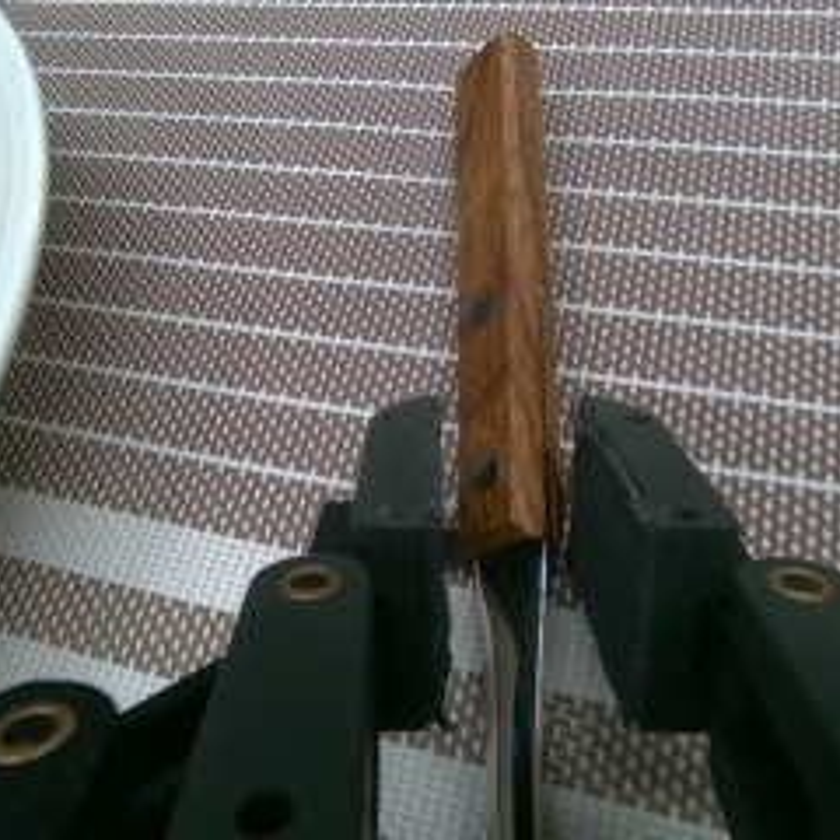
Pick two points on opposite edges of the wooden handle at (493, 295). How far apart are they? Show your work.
Real size ≈ 1.3 cm
Edges: (461, 296), (549, 295)
Size in the image = sqrt((549 - 461)^2 + (296 - 295)^2) = 88 px
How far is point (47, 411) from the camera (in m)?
0.137
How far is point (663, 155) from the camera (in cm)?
14.1
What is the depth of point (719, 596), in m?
0.071
